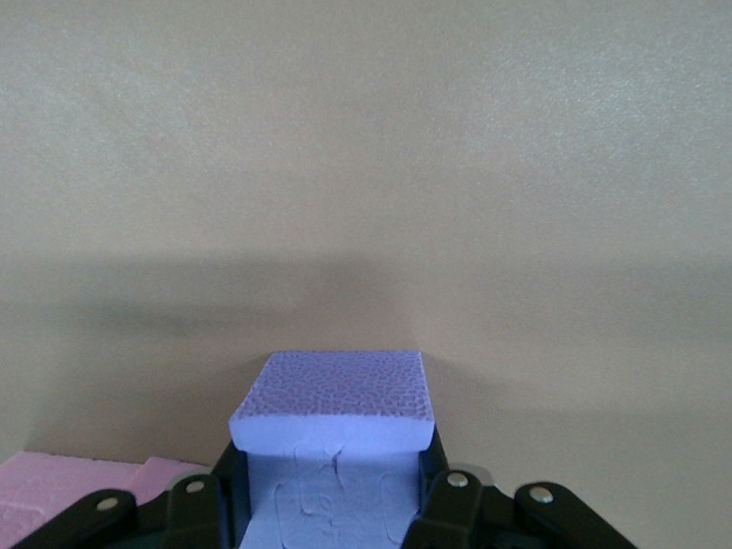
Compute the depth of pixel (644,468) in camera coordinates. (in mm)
~184 millimetres
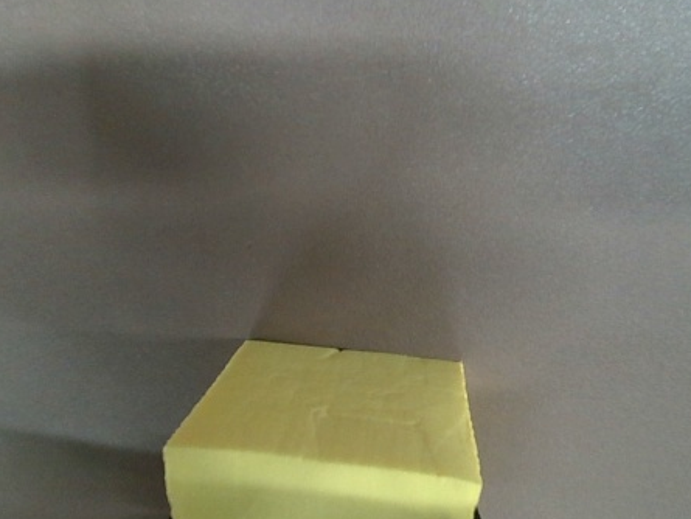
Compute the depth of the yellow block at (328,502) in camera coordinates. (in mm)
~110 millimetres
